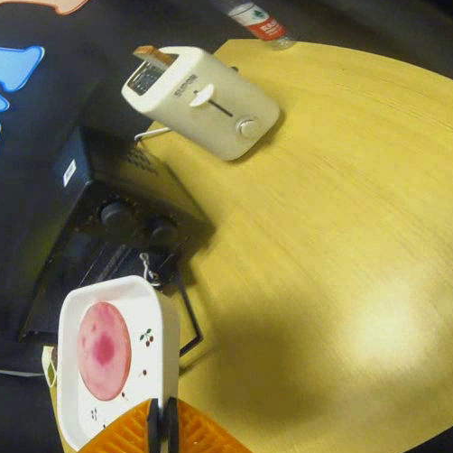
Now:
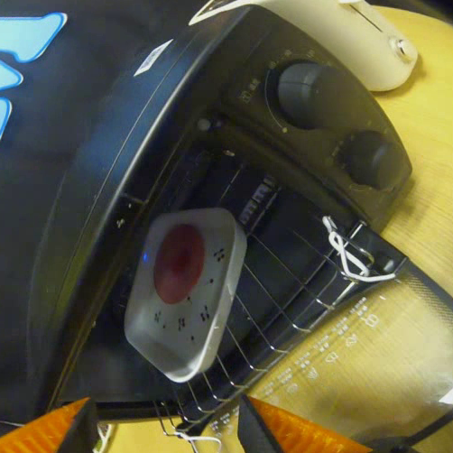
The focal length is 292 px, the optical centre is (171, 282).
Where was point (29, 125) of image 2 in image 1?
[14, 141]
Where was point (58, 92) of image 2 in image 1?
[36, 117]
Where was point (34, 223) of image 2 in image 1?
[15, 213]
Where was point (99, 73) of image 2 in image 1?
[68, 102]
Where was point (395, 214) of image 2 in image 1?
[204, 247]
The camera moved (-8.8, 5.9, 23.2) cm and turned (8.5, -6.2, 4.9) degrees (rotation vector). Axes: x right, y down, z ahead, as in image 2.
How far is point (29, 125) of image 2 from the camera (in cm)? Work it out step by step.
In image 1: (14, 141)
Lens distortion: too large to triangulate
Depth ≈ 40.7 cm
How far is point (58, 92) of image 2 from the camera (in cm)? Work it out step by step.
In image 1: (36, 117)
Lens distortion: too large to triangulate
Depth ≈ 38.7 cm
